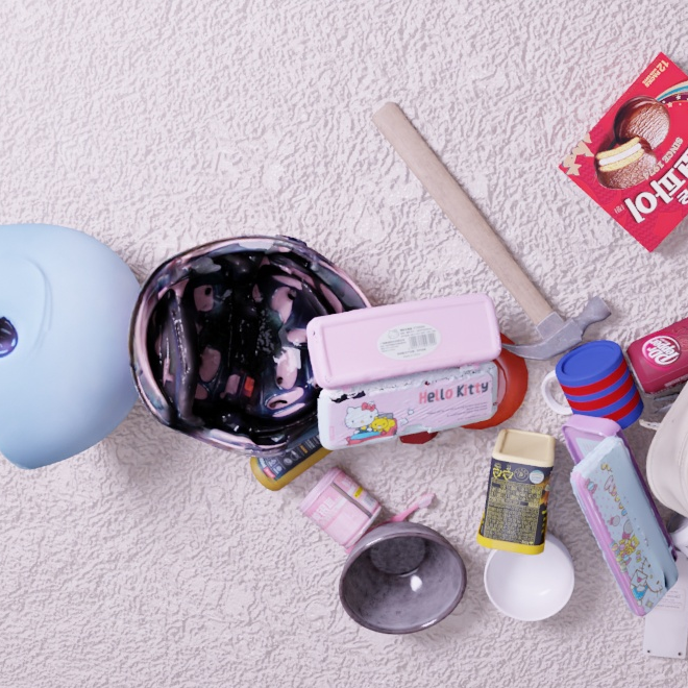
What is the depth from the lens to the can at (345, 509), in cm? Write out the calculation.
Edges: (316, 484), (368, 530)
Physical span across the view ≈ 8.0 cm
Span in pixels = √((368 - 316)² + (530 - 484)²) = 69 px
Focal length ≈ 960 px
Distance from the camera = focal length × physical span / span in pixels = 960 × 8.0 / 69 = 111.3 cm
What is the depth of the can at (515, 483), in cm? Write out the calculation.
Edges: (527, 431), (508, 552)
Physical span across the view ≈ 13.4 cm
Span in pixels = √((527 - 508)² + (552 - 431)²) = 122 px
Distance from the camera = focal length × physical span / span in pixels = 960 × 13.4 / 122 = 105.4 cm
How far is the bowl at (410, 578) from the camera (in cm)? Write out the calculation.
Edges: (340, 578), (466, 578)
Physical span across the view ≈ 14.7 cm
Span in pixels = 466 - 340 = 126 px
Distance from the camera = focal length × physical span / span in pixels = 960 × 14.7 / 126 = 112.0 cm
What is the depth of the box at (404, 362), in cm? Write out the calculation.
Edges: (313, 378), (502, 350)
Physical span across the view ≈ 19.8 cm
Span in pixels = √((502 - 313)² + (378 - 350)²) = 191 px
Distance from the camera = focal length × physical span / span in pixels = 960 × 19.8 / 191 = 99.5 cm
